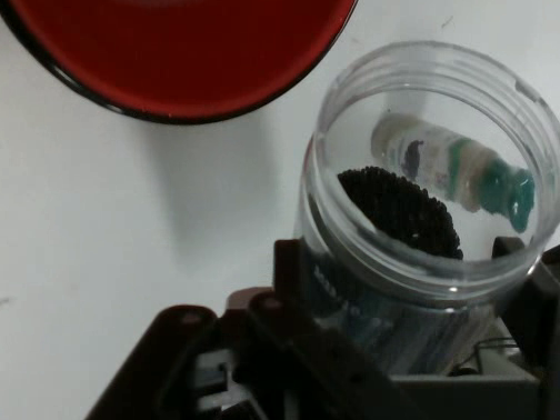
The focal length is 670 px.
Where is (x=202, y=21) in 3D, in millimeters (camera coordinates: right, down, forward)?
(-33, -81, 287)

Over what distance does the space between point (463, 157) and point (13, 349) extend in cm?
23.8

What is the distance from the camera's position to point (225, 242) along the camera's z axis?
0.361m

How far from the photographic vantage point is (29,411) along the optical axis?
13.01 inches

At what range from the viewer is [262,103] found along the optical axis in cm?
26.9

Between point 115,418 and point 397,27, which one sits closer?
point 115,418

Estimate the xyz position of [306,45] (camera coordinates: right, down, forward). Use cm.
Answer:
(1.1, -6.8, 27.5)

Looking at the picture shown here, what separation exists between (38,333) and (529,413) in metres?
0.259

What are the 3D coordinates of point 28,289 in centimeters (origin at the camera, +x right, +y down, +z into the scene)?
(-11.3, 3.6, 30.7)

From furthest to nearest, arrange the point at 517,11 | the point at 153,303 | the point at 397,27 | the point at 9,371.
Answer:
the point at 517,11, the point at 397,27, the point at 153,303, the point at 9,371

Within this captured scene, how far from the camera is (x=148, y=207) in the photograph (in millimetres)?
326

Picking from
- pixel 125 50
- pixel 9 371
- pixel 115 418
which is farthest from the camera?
pixel 9 371

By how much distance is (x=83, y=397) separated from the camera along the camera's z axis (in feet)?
1.135

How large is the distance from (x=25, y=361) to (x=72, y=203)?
0.259 feet

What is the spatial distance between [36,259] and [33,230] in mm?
14

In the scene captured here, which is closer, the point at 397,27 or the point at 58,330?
the point at 58,330

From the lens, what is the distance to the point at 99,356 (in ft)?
1.121

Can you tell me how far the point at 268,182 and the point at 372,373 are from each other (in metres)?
0.259

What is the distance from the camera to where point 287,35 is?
278mm

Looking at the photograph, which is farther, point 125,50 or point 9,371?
point 9,371

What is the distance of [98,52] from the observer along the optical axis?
23.6cm

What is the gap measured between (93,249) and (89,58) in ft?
0.384

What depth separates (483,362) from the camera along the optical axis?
79.1 cm
